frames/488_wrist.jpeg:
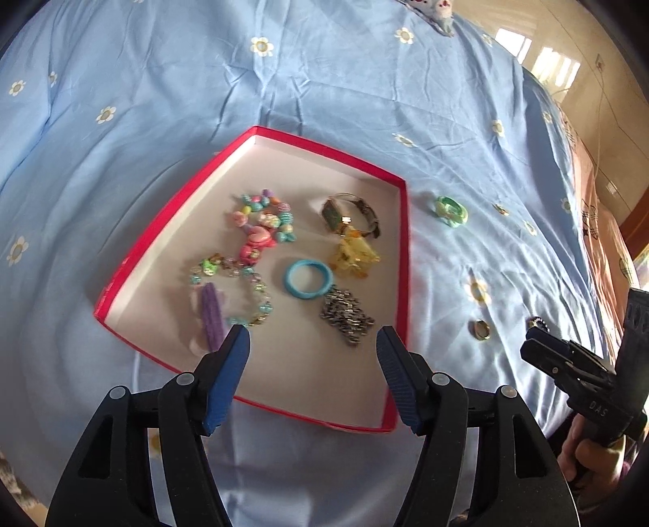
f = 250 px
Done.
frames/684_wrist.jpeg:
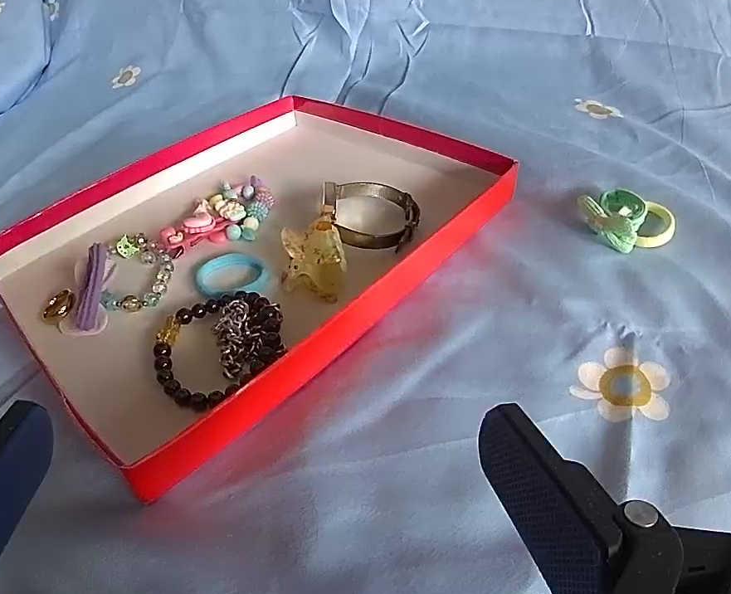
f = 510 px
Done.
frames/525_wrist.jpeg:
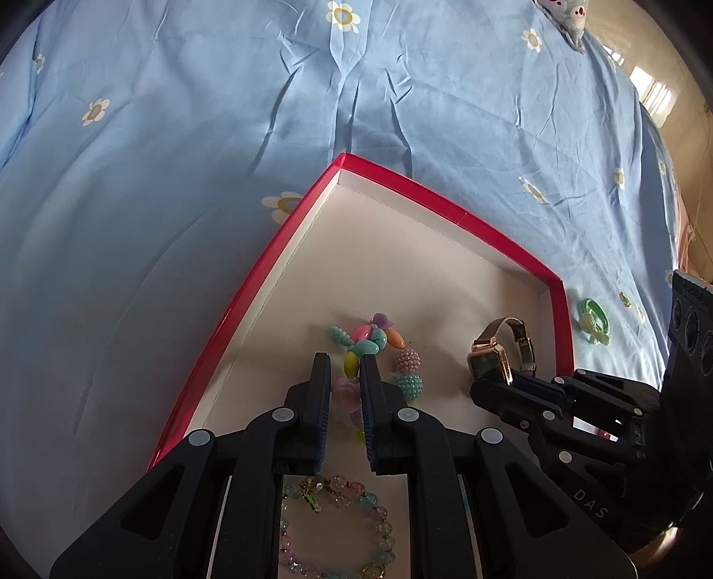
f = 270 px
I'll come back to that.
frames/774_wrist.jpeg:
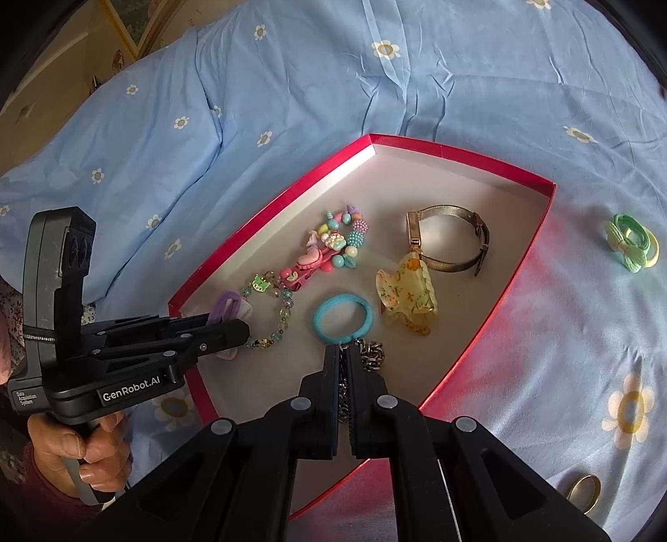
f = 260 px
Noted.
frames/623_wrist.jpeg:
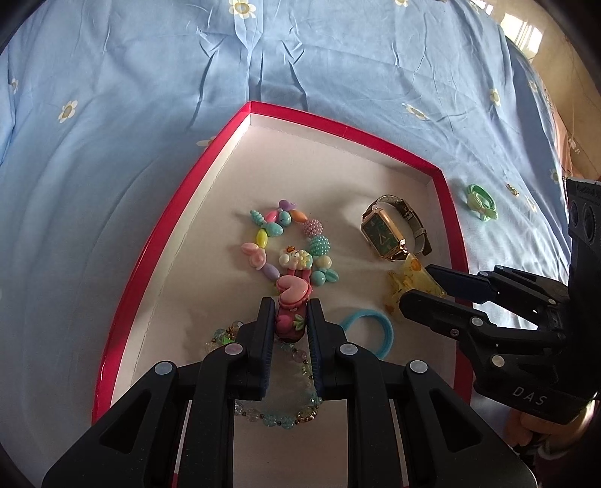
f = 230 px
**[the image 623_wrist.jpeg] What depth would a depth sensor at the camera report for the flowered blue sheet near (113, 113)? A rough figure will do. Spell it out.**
Twenty-three centimetres.

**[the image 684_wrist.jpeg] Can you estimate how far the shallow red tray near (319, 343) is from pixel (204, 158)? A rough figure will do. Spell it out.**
Twenty-two centimetres.

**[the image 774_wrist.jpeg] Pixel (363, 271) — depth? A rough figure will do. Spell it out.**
Eighteen centimetres.

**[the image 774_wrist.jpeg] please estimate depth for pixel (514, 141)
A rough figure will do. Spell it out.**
Twenty centimetres.

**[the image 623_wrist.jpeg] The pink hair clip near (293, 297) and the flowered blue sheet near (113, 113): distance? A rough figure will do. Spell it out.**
Thirty-seven centimetres.

